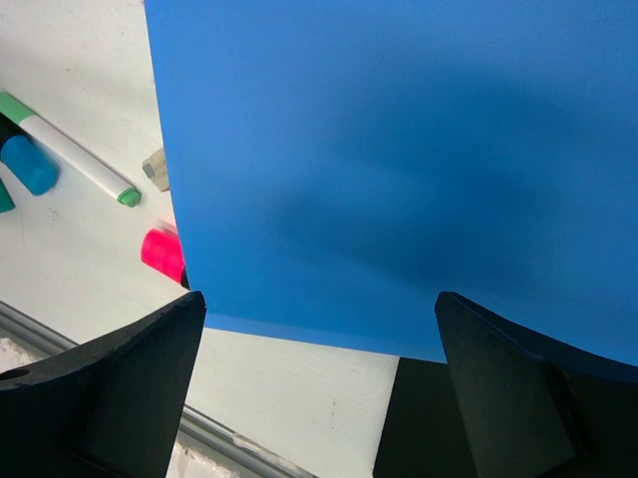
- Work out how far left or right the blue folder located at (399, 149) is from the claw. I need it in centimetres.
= right 3.4
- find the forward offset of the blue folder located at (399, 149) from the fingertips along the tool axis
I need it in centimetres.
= 5.7
